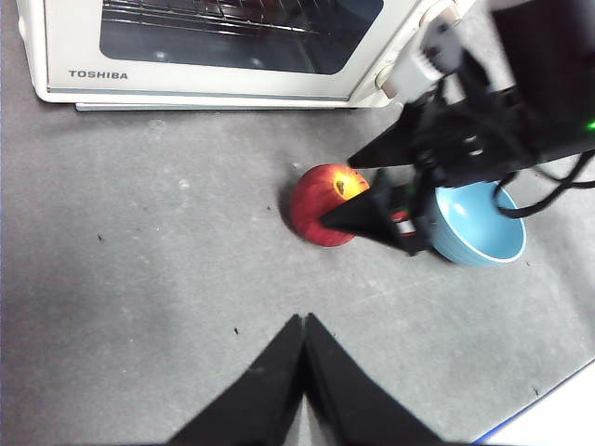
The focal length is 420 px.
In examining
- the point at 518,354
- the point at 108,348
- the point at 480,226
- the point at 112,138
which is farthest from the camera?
the point at 480,226

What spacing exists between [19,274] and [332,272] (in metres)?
0.25

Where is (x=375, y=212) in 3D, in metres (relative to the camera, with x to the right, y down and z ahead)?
(0.054, -0.009, 0.326)

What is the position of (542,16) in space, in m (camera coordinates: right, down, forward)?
(0.122, -0.107, 0.217)

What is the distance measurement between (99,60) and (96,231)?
0.417 feet

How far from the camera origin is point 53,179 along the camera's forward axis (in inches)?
12.93

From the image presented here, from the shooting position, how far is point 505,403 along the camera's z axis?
415 millimetres

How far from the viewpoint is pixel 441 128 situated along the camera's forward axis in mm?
309

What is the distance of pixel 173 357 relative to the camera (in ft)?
0.99

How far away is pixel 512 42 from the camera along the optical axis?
0.772ft

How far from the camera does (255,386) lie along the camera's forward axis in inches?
3.26

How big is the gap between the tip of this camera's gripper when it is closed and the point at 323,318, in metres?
0.26

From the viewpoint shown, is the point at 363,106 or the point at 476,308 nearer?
the point at 476,308

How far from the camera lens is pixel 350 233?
0.35 meters

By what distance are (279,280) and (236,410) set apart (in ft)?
0.97

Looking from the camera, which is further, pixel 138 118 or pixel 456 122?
pixel 138 118

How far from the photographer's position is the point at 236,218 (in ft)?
1.26

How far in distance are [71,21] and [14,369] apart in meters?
0.22

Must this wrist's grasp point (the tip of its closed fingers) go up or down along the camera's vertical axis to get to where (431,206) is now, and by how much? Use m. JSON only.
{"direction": "up", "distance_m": 0.043}

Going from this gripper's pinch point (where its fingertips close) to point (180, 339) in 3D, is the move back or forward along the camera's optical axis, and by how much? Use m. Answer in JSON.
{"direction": "forward", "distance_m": 0.188}

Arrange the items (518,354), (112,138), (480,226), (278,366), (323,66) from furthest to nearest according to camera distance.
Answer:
1. (480,226)
2. (518,354)
3. (323,66)
4. (112,138)
5. (278,366)

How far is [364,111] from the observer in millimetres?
548

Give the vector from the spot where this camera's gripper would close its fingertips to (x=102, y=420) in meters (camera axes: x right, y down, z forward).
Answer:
(-0.128, 0.094, 0.144)

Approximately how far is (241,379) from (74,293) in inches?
10.14

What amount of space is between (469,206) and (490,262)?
107mm

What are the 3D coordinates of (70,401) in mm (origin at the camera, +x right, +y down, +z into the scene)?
(-146, 111, 265)

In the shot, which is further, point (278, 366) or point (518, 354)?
point (518, 354)
